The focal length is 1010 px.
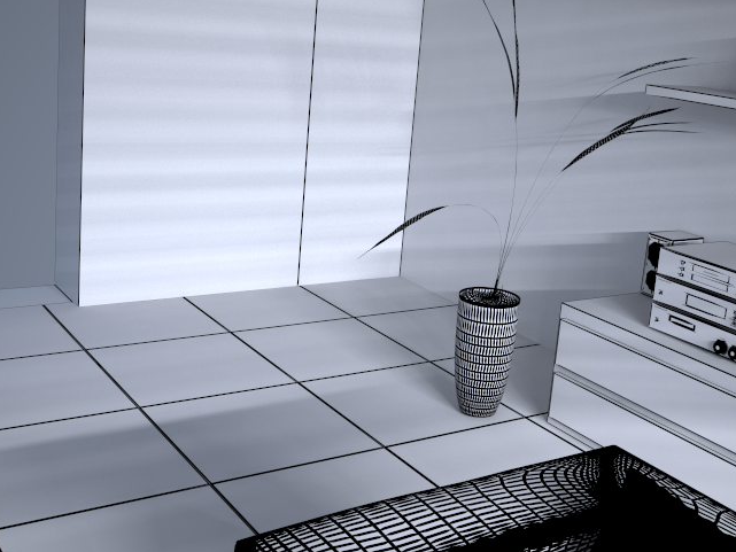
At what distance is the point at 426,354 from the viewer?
13.9 ft

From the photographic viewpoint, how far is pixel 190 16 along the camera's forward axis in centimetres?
439

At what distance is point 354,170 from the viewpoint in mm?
5042

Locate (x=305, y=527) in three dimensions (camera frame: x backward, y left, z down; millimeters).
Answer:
(-1736, 102, 420)

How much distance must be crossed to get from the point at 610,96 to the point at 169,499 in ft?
7.48

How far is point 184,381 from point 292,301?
1.11m

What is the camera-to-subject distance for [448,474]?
318cm

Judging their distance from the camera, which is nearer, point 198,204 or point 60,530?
point 60,530

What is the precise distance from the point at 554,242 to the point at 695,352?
1.32m

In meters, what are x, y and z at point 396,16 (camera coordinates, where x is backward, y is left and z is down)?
(-4.93, -0.14, -1.28)

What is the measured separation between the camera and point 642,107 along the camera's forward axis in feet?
12.6

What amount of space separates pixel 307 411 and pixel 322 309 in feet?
3.87

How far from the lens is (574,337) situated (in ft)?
11.3

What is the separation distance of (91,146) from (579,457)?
2.92 m

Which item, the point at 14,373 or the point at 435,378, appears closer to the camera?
the point at 14,373

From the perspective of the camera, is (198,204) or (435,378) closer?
(435,378)

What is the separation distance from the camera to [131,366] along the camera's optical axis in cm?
387

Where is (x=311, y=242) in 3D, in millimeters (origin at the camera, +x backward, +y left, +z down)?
(-5029, 277, -166)

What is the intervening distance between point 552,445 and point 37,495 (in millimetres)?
1627

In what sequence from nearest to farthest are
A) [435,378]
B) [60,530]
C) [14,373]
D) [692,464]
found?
1. [60,530]
2. [692,464]
3. [14,373]
4. [435,378]

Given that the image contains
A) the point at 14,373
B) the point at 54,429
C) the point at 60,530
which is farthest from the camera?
the point at 14,373

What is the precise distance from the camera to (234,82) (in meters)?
4.58

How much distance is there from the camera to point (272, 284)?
16.3 ft
